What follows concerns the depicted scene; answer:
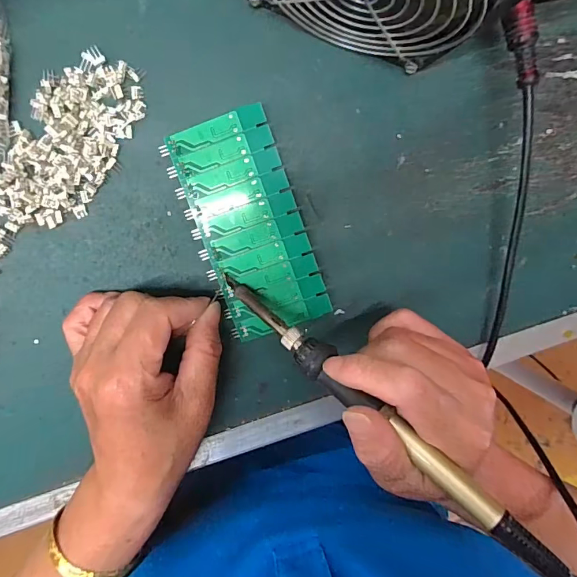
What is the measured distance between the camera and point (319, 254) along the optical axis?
28.9 centimetres

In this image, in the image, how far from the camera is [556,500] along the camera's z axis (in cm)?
29.2

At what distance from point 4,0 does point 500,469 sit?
41.1 cm

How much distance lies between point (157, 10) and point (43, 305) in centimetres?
19.8

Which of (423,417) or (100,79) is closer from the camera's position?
(423,417)

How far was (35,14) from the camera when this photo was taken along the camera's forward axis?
0.23 meters

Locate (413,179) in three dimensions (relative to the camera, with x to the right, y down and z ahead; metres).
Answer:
(0.080, -0.074, 0.290)

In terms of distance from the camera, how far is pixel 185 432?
23.1cm

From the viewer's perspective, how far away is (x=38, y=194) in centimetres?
24.2

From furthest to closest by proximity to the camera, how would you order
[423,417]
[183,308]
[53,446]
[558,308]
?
[558,308] > [53,446] > [183,308] > [423,417]

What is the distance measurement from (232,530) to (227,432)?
0.06 m

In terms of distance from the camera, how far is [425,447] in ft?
0.72

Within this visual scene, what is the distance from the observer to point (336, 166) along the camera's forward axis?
280mm

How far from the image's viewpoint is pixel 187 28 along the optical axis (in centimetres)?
24.8

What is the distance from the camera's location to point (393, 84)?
0.897ft

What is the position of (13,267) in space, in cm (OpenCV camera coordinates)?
(-17.6, -1.4, 25.3)

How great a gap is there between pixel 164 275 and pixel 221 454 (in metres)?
0.13

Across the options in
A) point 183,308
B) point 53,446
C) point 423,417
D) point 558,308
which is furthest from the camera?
point 558,308

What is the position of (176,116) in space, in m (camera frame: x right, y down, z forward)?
(-0.072, -0.108, 0.255)

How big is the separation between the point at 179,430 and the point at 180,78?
0.21 meters

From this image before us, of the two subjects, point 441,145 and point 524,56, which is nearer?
point 524,56

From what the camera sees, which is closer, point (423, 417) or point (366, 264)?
point (423, 417)

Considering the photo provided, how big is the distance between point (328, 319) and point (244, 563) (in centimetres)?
15.0
